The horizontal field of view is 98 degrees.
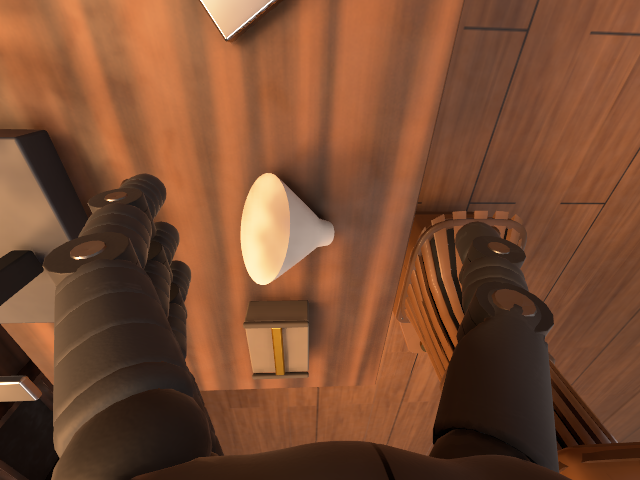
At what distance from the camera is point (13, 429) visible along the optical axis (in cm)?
85.7

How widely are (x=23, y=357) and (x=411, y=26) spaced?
53.01 inches

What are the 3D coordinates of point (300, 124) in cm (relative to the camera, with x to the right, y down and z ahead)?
(-1.3, -8.0, 19.3)

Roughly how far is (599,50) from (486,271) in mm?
1158

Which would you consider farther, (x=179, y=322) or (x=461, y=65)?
(x=461, y=65)

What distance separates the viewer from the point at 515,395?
6.1 cm

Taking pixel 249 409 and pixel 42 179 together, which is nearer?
pixel 42 179

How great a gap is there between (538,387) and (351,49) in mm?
187

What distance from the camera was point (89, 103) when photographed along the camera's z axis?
0.591 ft

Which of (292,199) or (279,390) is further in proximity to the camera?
(279,390)

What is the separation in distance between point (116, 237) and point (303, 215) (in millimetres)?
119

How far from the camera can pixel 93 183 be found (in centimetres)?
20.8

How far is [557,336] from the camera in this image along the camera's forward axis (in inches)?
59.25

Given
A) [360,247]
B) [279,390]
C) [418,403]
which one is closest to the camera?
[360,247]

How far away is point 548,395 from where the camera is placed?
0.065 m

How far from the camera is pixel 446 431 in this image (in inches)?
2.55

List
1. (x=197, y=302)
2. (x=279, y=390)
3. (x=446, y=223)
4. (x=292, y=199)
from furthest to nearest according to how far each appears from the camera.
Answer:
(x=279, y=390) → (x=446, y=223) → (x=197, y=302) → (x=292, y=199)

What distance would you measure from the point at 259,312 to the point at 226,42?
0.212 metres

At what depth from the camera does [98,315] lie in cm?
5.1

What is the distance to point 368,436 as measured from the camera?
2032 mm

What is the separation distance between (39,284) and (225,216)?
0.520 ft

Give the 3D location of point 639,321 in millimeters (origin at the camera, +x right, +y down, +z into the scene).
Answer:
(1681, 429, 1470)

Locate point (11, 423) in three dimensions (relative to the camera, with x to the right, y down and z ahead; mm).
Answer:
(-940, 559, 851)
